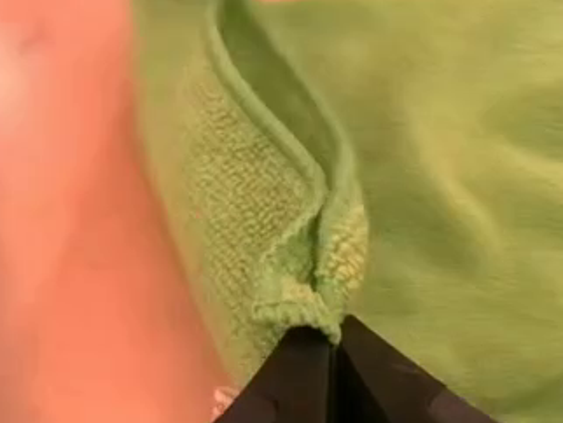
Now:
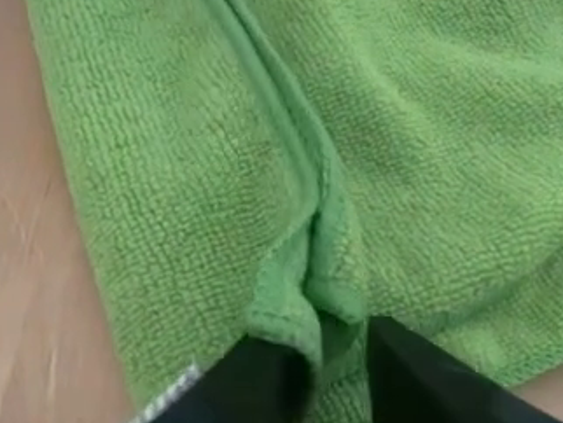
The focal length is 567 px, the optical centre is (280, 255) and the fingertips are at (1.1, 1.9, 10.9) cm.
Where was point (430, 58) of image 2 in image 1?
[498, 166]
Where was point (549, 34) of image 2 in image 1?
out of view
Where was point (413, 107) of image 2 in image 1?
[479, 209]
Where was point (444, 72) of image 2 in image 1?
[510, 179]
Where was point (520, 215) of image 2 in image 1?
out of view
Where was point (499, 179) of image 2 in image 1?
[552, 280]
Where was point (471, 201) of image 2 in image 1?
[525, 299]
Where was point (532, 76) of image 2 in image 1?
out of view
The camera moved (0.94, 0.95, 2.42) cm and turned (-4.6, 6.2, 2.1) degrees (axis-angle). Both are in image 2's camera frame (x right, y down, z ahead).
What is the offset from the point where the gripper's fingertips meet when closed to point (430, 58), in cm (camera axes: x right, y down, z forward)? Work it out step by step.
Same point in image 1: (498, 166)
Lens distortion: small
Corrected for the turn = (498, 166) rotated by (4.6, -6.2, -2.1) degrees = (429, 116)
Disparity in y = 116 − 58 = 58 px
Pixels from centre = 116 − 255 = -139 px
Depth = (focal length × move down − pixels from centre × move ahead) ÷ disparity = (567 × 0.95 − (-139) × 2.42) ÷ 58 = (538.65 − (-336.38)) ÷ 58 = 875.03 ÷ 58 = 15.1 cm
Right of the camera = (x − centre x) × depth ÷ focal length = (430 − 280) × 15.1 ÷ 567 = 4.0 cm
Down from the camera = (y − centre y) × depth ÷ focal length = (58 − 255) × 15.1 ÷ 567 = -5.2 cm
From the fingertips = (right, down, depth) − fingertips = (4.0, -5.2, 15.1) − (1.1, 1.9, 10.9) = (2.9, -7.1, 4.2) cm
Is that point where the fingertips would close? no
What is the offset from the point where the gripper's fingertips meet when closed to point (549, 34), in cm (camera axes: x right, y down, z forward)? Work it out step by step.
Same point in image 1: out of view, so can't triangulate
Estimated depth ≈ 15.8 cm
Right of the camera = (x − centre x) × depth ÷ focal length = (549 − 280) × 15.8 ÷ 567 = 7.5 cm
Down from the camera = (y − centre y) × depth ÷ focal length = (34 − 255) × 15.8 ÷ 567 = -6.2 cm
From the fingertips = (right, down, depth) − fingertips = (7.5, -6.2, 15.8) − (1.1, 1.9, 10.9) = (6.4, -8.1, 4.9) cm
Is that point where the fingertips would close? no
